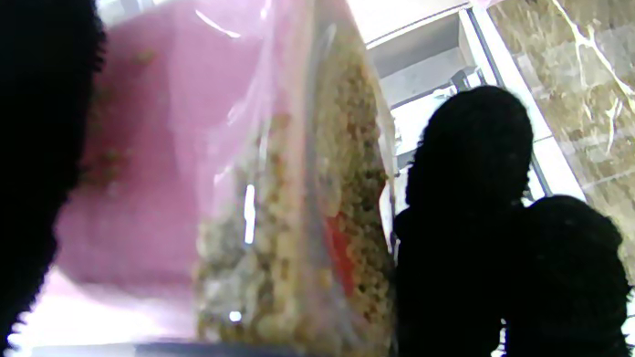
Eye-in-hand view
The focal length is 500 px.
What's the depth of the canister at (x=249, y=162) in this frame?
7.5 centimetres
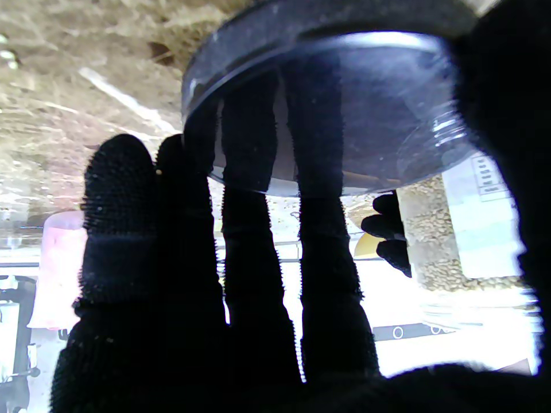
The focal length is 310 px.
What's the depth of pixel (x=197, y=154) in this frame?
10.7 centimetres
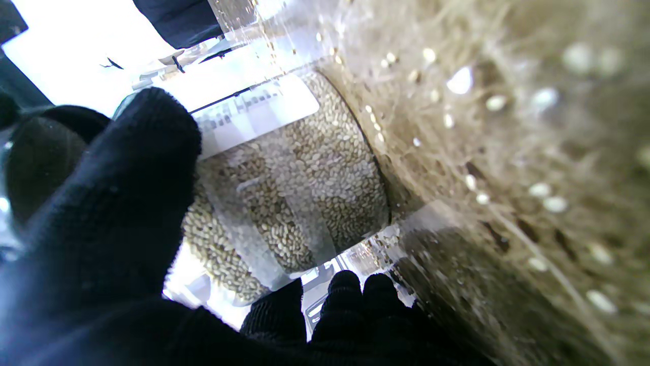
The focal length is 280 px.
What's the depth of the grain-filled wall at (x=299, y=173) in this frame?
9.2 centimetres
